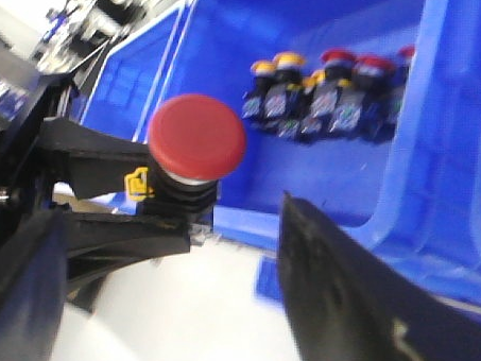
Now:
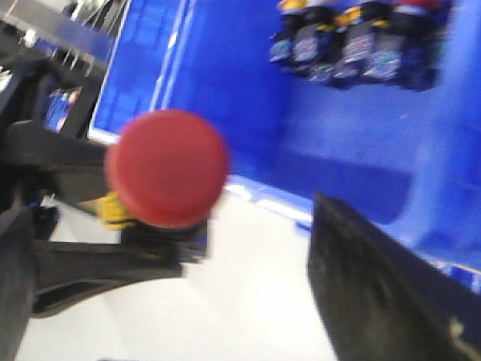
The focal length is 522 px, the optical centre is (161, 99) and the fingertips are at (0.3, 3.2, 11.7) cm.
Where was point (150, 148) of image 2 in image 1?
[182, 118]
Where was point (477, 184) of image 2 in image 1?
[432, 192]
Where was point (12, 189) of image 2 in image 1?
[37, 180]
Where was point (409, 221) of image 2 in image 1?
[372, 224]
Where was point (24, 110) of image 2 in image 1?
[49, 113]
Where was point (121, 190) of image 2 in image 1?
[157, 150]
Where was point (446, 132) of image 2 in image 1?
[407, 145]
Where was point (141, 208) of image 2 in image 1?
[174, 163]
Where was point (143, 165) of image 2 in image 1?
[177, 129]
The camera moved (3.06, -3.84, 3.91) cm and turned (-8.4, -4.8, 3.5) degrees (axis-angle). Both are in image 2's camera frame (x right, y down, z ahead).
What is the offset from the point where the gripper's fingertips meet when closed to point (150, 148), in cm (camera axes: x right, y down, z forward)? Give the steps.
Match in image 1: (182, 118)
Lens distortion: small
Corrected for the turn = (182, 118) rotated by (8.4, 4.8, -3.5) degrees = (225, 38)
Shift in y = 38 - 148 = -110 px
Pixels from centre = 38 - 99 = -61 px
Depth = (focal length · move down - pixels from centre · move ahead) / shift = (522 · (-3.84) - (-61) · 3.91) / (-110) = (-2004.48 - (-238.51)) / (-110) = -1765.97 / (-110) = 16.1 cm
Right of the camera = (x - centre x) · depth / focal length = (150 - 161) · 16.1 / 522 = -0.3 cm
Down from the camera = (y - centre y) · depth / focal length = (148 - 99) · 16.1 / 522 = 1.5 cm
From the fingertips = (right, down, depth) - fingertips = (-0.3, 1.5, 16.1) - (0.3, 3.2, 11.7) = (-0.6, -1.7, 4.4) cm
Would closing now pinch that exact spot? no
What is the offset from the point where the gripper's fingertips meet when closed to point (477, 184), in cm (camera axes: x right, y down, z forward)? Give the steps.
Match in image 1: (432, 192)
Lens distortion: small
Corrected for the turn = (432, 192) rotated by (8.4, 4.8, -3.5) degrees = (489, 99)
Shift in y = 99 - 184 = -85 px
Pixels from centre = 99 - 99 = 0 px
Depth = (focal length · move down - pixels from centre · move ahead) / shift = (522 · (-3.84) - 0 · 3.91) / (-85) = (-2004.48 - 0) / (-85) = -2004.48 / (-85) = 23.6 cm
Right of the camera = (x - centre x) · depth / focal length = (477 - 161) · 23.6 / 522 = 14.3 cm
Down from the camera = (y - centre y) · depth / focal length = (184 - 99) · 23.6 / 522 = 3.8 cm
From the fingertips = (right, down, depth) - fingertips = (14.3, 3.8, 23.6) - (0.3, 3.2, 11.7) = (14.0, 0.6, 11.9) cm
Would closing now pinch that exact spot? no
